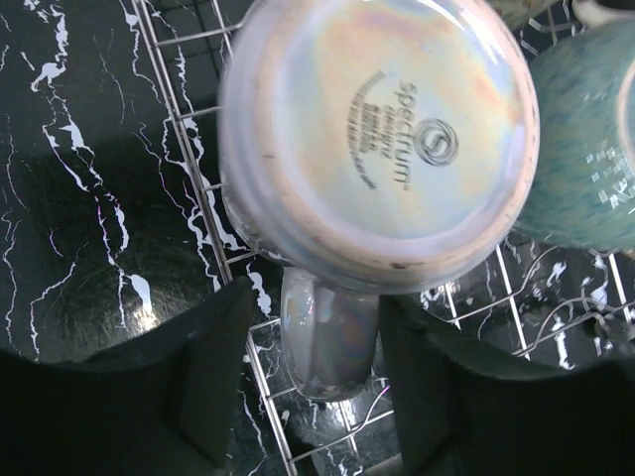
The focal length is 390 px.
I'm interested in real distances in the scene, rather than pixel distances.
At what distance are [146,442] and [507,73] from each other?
4.51 inches

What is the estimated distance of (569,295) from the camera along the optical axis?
307mm

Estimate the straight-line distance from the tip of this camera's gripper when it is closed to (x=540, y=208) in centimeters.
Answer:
11.7

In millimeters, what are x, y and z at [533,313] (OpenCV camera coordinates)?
(167, 56, 299)

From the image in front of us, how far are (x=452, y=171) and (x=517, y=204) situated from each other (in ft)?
0.07

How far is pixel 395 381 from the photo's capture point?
0.12m

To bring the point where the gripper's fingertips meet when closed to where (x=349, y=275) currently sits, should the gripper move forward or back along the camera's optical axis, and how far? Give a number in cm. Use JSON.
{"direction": "back", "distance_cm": 5.6}

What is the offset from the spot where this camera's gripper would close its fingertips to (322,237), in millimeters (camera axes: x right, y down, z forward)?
(3, -20, -60)

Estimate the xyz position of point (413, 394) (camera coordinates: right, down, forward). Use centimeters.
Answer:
(2.4, 3.9, 9.8)

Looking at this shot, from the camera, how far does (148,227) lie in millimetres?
236

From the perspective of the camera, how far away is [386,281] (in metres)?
0.10

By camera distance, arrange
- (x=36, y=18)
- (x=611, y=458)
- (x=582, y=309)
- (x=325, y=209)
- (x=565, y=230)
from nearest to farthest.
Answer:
(x=611, y=458), (x=325, y=209), (x=565, y=230), (x=36, y=18), (x=582, y=309)

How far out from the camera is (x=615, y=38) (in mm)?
158

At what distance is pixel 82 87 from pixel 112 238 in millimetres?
91

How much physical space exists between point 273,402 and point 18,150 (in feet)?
0.71

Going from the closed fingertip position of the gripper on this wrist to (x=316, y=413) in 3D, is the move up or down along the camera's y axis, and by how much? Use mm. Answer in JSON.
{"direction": "down", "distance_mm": 96}

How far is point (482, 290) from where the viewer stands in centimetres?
28.9

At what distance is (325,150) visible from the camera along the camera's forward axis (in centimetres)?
8.9

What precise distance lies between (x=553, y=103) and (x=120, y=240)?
0.24 meters

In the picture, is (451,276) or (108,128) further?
(108,128)

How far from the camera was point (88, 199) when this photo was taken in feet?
0.75

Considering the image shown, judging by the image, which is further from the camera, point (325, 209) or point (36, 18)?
point (36, 18)

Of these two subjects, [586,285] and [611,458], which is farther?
[586,285]

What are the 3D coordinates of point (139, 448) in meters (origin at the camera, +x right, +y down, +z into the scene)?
(-0.029, 0.034, 0.062)

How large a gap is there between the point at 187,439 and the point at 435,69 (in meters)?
0.10

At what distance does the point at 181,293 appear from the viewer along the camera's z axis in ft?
0.79

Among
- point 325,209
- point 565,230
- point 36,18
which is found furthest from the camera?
point 36,18
